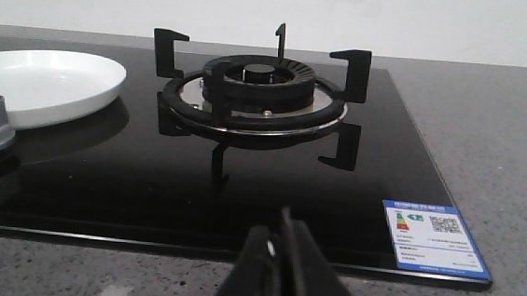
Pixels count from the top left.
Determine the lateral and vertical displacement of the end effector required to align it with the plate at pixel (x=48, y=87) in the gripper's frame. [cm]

Move 22.3 cm left and 4.4 cm down.

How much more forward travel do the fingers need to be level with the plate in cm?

34.0 cm forward.

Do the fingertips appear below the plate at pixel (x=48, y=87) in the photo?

Yes.

